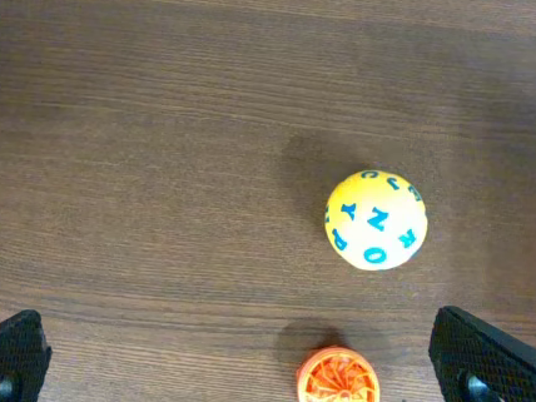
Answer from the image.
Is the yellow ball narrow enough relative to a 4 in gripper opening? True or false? True
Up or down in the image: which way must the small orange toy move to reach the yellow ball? Up
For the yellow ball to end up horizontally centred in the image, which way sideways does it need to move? Left
